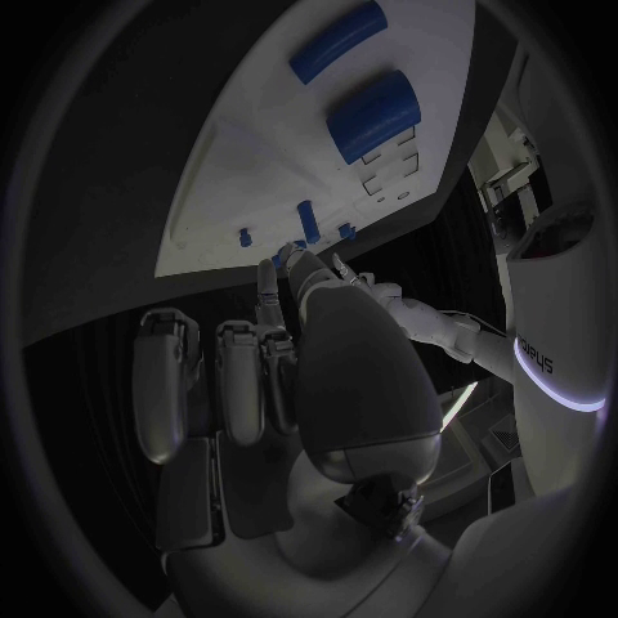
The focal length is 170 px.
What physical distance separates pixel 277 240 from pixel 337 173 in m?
0.139

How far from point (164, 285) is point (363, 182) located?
325 mm

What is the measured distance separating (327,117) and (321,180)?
0.239 feet

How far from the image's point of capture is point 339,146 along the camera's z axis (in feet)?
0.306

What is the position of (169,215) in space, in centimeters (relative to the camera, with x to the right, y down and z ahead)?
(-12.8, -7.0, 12.5)

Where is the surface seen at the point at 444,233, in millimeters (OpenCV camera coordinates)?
(1102, -473, 1051)

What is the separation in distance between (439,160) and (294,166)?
0.743 ft

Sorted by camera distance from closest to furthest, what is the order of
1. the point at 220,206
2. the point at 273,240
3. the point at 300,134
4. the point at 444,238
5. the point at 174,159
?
the point at 174,159 → the point at 300,134 → the point at 220,206 → the point at 273,240 → the point at 444,238

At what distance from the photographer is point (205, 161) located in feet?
0.266

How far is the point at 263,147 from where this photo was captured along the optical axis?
0.320 feet

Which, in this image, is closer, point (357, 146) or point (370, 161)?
point (357, 146)

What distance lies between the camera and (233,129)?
0.246 ft

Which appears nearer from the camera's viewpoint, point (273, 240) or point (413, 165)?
point (413, 165)

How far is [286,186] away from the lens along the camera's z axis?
0.463ft

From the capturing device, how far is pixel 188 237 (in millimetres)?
142

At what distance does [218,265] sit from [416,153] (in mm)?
310

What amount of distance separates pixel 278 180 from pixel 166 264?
0.587ft

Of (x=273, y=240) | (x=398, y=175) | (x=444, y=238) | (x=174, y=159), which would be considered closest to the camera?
(x=174, y=159)

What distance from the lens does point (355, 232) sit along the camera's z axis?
400 millimetres

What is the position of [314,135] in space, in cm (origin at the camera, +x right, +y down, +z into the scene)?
(0.8, -10.9, 11.0)

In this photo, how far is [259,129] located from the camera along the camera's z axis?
0.291 ft

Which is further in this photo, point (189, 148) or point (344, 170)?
point (344, 170)

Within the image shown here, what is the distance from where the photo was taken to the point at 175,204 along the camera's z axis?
0.114m
